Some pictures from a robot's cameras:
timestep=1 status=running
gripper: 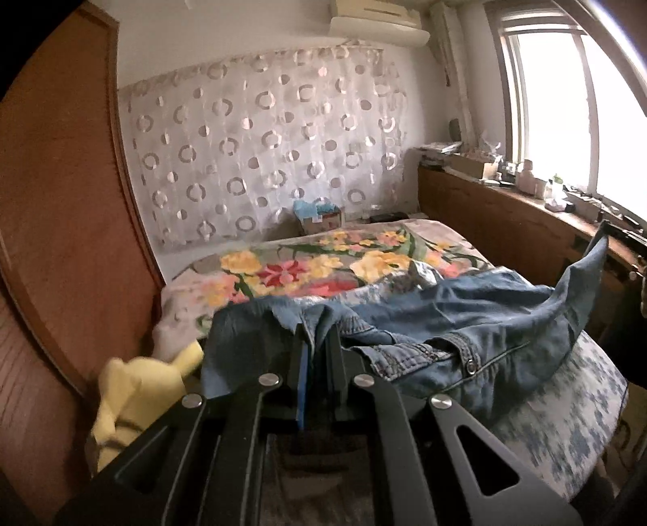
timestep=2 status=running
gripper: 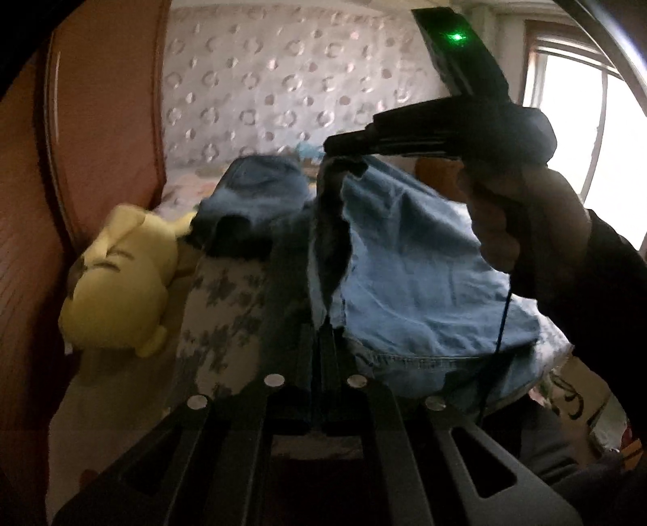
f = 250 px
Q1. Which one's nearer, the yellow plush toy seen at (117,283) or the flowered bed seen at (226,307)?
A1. The flowered bed.

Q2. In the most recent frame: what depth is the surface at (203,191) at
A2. 89 centimeters.

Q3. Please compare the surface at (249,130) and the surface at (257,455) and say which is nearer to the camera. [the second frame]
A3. The surface at (257,455).

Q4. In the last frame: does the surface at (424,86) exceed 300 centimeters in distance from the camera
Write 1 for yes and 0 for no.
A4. 0

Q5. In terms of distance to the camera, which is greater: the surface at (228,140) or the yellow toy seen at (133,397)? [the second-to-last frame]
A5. The surface at (228,140).

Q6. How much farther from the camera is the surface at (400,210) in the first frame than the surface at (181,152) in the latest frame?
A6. 40 centimeters.

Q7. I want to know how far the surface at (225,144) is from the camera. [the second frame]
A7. 175 centimeters.

